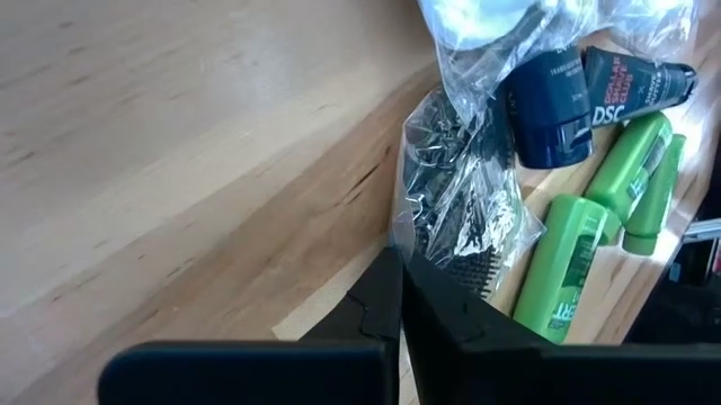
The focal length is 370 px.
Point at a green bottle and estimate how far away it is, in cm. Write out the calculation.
Location: (644, 225)
Opposite edges: (634, 253), (680, 135)
Size in pixels = √((680 − 634)² + (253 − 135)²) = 127 px
Real size ≈ 9.6 cm
Distance = focal length × real size ÷ size in pixels = 370 × 9.6 ÷ 127 = 28.0 cm
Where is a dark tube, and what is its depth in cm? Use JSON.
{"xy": [637, 88], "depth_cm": 20.1}
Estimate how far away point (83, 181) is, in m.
0.068
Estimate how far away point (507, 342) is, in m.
0.056
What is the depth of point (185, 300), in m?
0.086
